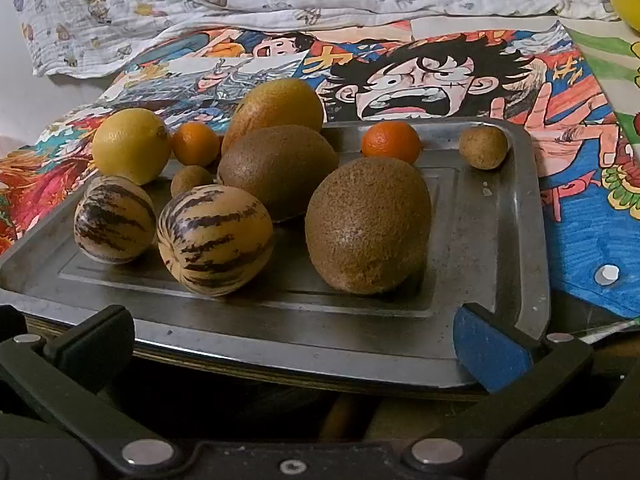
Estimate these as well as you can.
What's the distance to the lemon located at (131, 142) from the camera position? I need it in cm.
33
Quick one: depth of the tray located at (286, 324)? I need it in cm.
20
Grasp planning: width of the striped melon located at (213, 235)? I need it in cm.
5
